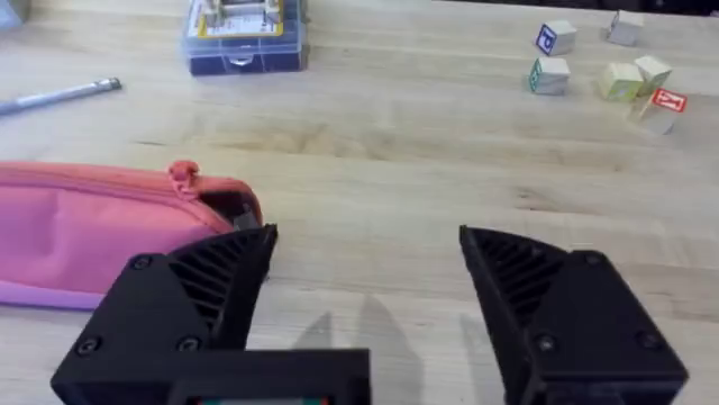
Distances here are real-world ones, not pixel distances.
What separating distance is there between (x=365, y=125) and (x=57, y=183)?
26.8 cm

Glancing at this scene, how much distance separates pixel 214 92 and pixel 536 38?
0.411 metres

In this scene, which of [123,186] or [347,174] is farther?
[347,174]

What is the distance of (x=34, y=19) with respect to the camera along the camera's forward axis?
1.762 ft

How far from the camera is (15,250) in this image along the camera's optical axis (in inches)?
10.81

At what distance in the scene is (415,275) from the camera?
33.1cm

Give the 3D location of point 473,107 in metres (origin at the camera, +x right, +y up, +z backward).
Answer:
(0.120, 0.098, -0.453)

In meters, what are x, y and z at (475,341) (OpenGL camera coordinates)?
(0.081, -0.106, -0.301)

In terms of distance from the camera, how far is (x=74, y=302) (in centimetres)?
29.2

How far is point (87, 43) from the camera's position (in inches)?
19.93

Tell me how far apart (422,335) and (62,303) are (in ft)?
0.861

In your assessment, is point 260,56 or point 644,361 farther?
point 260,56

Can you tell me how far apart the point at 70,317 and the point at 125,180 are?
0.121m

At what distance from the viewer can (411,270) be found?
334 mm

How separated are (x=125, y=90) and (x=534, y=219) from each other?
0.448 m

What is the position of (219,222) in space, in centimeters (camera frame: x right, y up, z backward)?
(-9.6, -1.7, -27.3)

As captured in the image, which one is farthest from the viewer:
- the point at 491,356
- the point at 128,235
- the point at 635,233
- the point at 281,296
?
the point at 635,233

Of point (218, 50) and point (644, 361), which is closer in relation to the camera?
point (644, 361)

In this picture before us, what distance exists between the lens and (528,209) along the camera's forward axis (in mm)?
371

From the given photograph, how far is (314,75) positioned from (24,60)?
1.124 ft

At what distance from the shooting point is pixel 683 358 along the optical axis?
0.297m

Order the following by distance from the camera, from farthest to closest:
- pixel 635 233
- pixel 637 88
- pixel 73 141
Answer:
pixel 637 88 → pixel 73 141 → pixel 635 233

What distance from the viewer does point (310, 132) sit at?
42.4cm
